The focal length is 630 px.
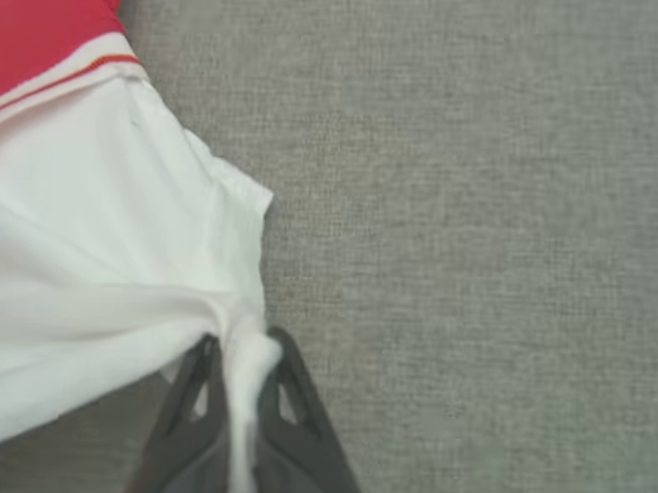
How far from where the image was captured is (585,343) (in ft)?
0.50

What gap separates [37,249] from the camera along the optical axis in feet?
0.44

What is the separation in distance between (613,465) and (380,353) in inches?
2.10

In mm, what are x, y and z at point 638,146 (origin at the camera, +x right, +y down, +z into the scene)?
(78, -25, 176)

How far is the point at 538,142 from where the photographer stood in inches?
6.91

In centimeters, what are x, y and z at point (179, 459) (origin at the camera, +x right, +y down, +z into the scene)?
(-1.8, 2.6, 7.2)

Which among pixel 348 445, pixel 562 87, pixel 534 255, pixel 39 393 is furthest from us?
pixel 562 87

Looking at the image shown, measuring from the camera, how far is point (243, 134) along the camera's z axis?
176 mm

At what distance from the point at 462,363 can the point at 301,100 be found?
85 mm

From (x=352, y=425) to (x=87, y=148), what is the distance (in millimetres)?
93

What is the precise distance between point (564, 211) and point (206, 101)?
10.1 cm

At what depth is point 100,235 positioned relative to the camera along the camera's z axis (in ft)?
0.46

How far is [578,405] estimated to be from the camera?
14.6cm

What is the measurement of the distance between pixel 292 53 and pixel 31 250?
9.8 cm

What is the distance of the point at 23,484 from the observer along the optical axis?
0.439ft

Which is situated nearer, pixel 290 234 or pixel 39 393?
pixel 39 393

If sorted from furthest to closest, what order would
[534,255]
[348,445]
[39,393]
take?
[534,255] → [348,445] → [39,393]

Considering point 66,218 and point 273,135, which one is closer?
point 66,218

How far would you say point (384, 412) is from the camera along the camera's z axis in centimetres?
14.3

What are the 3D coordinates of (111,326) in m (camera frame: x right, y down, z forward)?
(-0.045, 0.017, 0.123)

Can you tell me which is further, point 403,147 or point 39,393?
point 403,147

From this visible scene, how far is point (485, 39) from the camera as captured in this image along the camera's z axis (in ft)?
0.63

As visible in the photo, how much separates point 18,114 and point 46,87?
11 millimetres
